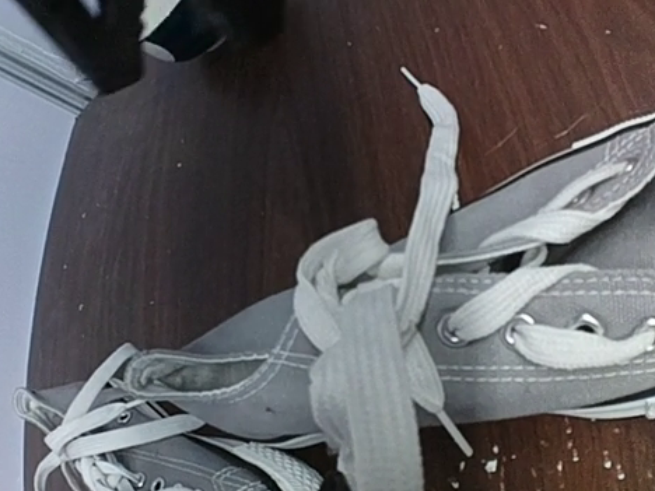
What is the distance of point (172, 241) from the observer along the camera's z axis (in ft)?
1.045

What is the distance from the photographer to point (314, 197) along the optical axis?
24.1 centimetres

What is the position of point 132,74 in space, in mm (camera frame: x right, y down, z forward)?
(-49, -42, 105)

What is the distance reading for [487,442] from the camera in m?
0.150

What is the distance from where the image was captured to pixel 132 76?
0.343 feet

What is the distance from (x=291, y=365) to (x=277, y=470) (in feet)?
0.215

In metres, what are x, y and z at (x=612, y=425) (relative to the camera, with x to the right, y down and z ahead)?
(0.091, 0.058, 0.124)

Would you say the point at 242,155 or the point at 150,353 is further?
the point at 242,155

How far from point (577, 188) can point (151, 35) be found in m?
0.330

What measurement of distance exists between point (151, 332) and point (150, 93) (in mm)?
265

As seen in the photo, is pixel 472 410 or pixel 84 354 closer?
pixel 472 410

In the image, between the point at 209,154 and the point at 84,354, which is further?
the point at 84,354

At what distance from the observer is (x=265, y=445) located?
0.191 m

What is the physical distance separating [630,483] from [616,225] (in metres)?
0.084

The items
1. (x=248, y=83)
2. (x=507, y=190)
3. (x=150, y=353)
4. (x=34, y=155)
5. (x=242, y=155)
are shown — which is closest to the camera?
(x=507, y=190)

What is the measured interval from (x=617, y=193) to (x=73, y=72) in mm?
744

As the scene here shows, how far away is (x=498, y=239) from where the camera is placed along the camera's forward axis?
0.382ft

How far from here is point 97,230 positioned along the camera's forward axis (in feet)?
1.377

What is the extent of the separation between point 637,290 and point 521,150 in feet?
0.322

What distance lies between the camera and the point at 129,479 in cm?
19.5

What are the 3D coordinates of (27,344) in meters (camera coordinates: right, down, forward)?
(-0.372, 0.121, 0.492)

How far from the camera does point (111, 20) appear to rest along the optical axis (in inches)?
3.86

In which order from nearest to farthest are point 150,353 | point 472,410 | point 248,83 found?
1. point 472,410
2. point 150,353
3. point 248,83
